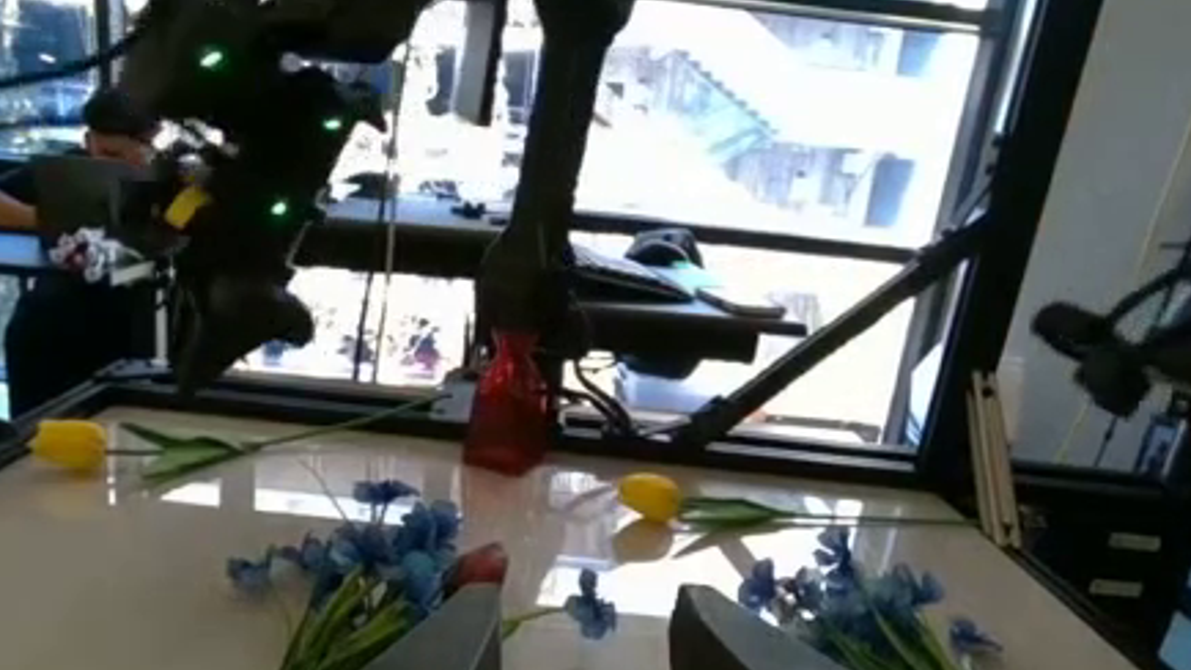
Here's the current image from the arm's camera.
Q1. In the actual world, the yellow tulip at pixel column 72, row 440 is how far from the red vase at pixel column 506, row 432 in m? Round it. Use a full sentence.
A1. The distance of the yellow tulip at pixel column 72, row 440 from the red vase at pixel column 506, row 432 is about 0.31 m.

Q2. Determine whether the red vase at pixel column 506, row 432 is wider than 0.041 m. Yes or no?
A2. yes

Q3. Which of the red vase at pixel column 506, row 432 or the yellow tulip at pixel column 72, row 440 is the shorter distance from the camera? Use a full sentence.
A3. The nearer to the camera, of the red vase at pixel column 506, row 432 and the yellow tulip at pixel column 72, row 440, is the yellow tulip.

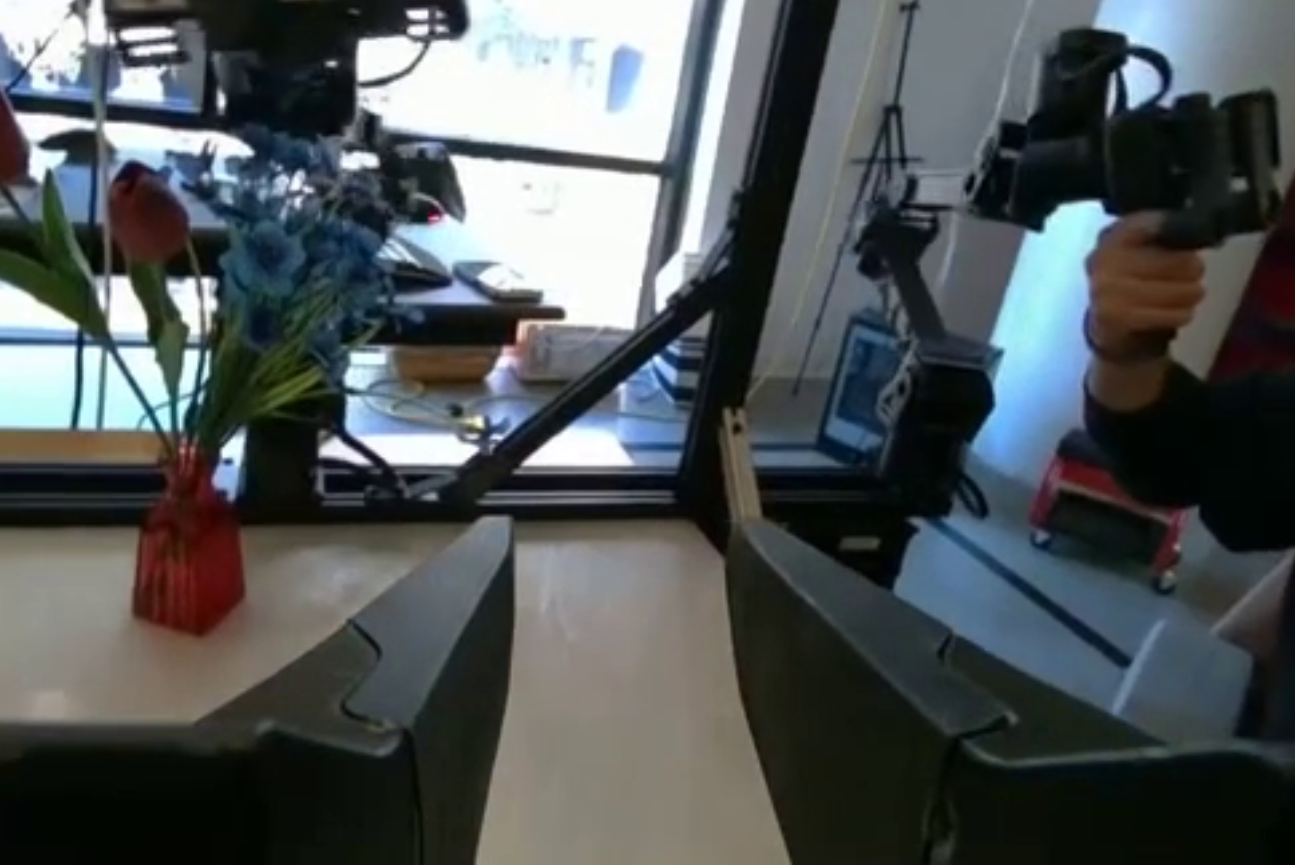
Q4. In the actual world, the red vase at pixel column 188, row 593 is how far from the red bud at pixel column 145, row 210 in m? Round it. Use a full sentence.
A4. The distance of the red vase at pixel column 188, row 593 from the red bud at pixel column 145, row 210 is about 0.26 m.

Q5. Determine whether the red bud at pixel column 145, row 210 is wider than 0.07 m. Yes or no?
A5. no

Q6. Which of the red bud at pixel column 145, row 210 or the red vase at pixel column 188, row 593 is the shorter distance from the camera? Use a full sentence.
A6. The nearer to the camera, of the red bud at pixel column 145, row 210 and the red vase at pixel column 188, row 593, is the red bud.

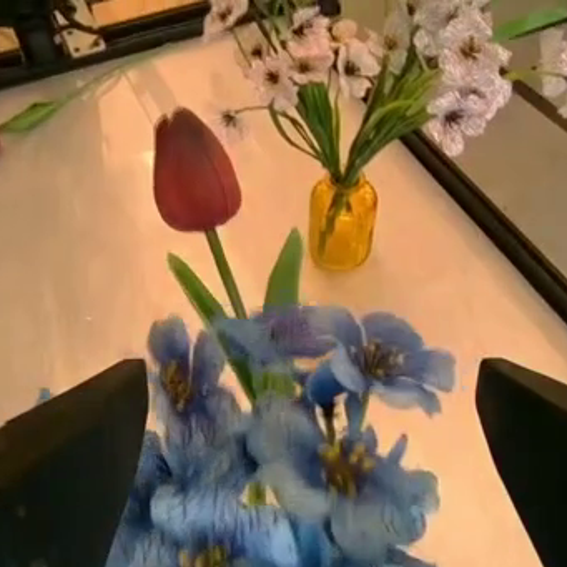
Q7. In the actual world, the yellow vase at pixel column 341, row 246 is how far from the dark red tulip at pixel column 193, row 177 in m? Round it. Use a full sentence.
A7. The distance of the yellow vase at pixel column 341, row 246 from the dark red tulip at pixel column 193, row 177 is about 0.32 m.

Q8. Determine whether the dark red tulip at pixel column 193, row 177 is wider than 0.042 m. Yes or no?
A8. no

Q9. Which of the yellow vase at pixel column 341, row 246 or the dark red tulip at pixel column 193, row 177 is the shorter distance from the camera? Use a full sentence.
A9. The nearer to the camera, of the yellow vase at pixel column 341, row 246 and the dark red tulip at pixel column 193, row 177, is the dark red tulip.

